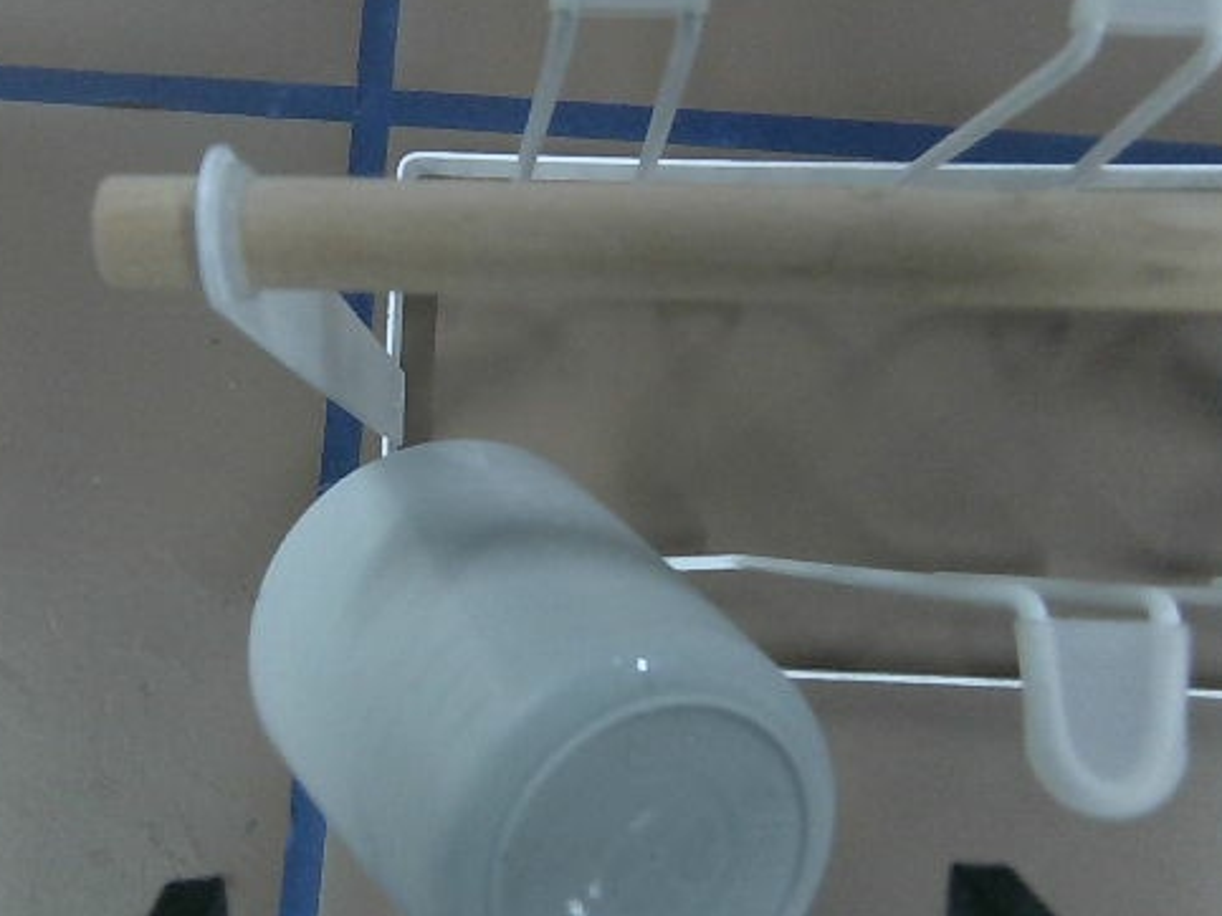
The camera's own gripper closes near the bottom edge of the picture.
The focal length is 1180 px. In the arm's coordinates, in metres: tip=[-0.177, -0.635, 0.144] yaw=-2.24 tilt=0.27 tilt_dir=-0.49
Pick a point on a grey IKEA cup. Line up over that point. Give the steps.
Grey IKEA cup: pixel (540, 755)
Going straight down, the gripper lands at: (579, 891)
Error right in the image ≈ -0.004 m
Error up in the image ≈ 0.020 m
Image right, in the arm's axes = (cos(yaw), sin(yaw)) = (cos(-2.24), sin(-2.24)) = (-0.620, -0.784)
Image up, in the arm's axes = (-sin(yaw), cos(yaw)) = (0.784, -0.620)
Move = error right × image right + error up × image up = -0.004 × (-0.620, -0.784) + 0.020 × (0.784, -0.620) = (0.018, -0.009) m
Target = tip + move = (-0.177, -0.635) + (0.018, -0.009) = (-0.159, -0.644) m
Length of the move = √(0.018² + (-0.009)²) = 0.02012 m
Lined up to begin with (within 0.02 m)? 0.02012 ≥ 0.02, so no
